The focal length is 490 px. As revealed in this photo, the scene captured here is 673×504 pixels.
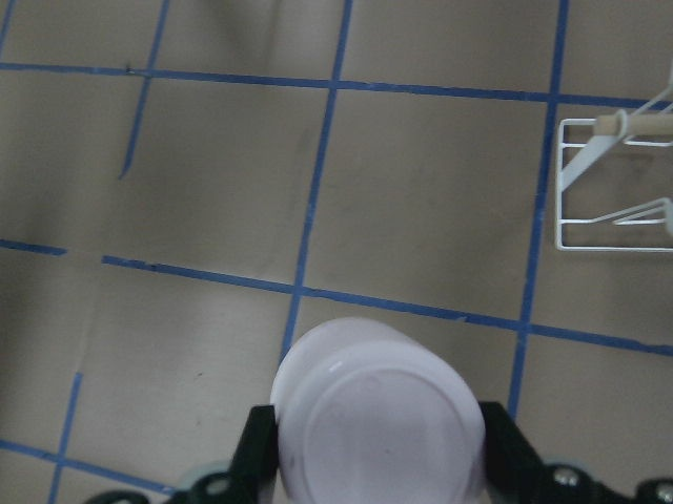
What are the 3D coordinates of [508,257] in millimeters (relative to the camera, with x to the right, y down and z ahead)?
(172, 6, 496)

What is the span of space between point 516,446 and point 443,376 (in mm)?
26

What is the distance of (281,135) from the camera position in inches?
22.19

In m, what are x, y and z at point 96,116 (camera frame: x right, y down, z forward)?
(-0.308, -0.173, 0.620)

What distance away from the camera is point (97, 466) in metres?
0.562

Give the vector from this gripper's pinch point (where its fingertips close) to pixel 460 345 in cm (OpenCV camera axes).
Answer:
(11.1, 3.8, 33.5)

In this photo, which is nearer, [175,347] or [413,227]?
[413,227]

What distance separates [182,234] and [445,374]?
1.602 feet

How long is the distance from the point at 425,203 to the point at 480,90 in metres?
0.134

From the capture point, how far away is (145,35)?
2.032 feet

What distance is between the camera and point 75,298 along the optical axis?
59.4 centimetres

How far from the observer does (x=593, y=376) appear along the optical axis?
0.467 metres

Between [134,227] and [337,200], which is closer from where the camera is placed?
[337,200]

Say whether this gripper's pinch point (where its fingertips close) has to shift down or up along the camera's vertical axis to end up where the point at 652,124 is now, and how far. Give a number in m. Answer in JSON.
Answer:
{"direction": "up", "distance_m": 0.142}

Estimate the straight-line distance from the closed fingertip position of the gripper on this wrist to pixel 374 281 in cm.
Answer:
36.3

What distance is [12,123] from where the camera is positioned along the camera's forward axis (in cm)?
64.7

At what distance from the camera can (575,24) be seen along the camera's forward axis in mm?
509

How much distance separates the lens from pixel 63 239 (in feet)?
1.995

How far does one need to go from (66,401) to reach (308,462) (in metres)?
0.558

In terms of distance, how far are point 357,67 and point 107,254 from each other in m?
0.370

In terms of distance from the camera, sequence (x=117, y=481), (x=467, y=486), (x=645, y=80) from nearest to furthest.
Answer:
(x=467, y=486) → (x=645, y=80) → (x=117, y=481)

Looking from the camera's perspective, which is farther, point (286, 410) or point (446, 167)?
point (446, 167)

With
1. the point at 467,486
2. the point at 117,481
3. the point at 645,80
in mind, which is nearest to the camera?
the point at 467,486

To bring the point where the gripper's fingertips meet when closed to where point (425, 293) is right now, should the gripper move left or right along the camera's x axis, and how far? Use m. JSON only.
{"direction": "right", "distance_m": 0.078}

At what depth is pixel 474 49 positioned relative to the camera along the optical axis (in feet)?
1.734

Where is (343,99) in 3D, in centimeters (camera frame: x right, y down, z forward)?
(0.5, -17.3, 55.3)

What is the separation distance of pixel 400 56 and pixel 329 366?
0.483 m
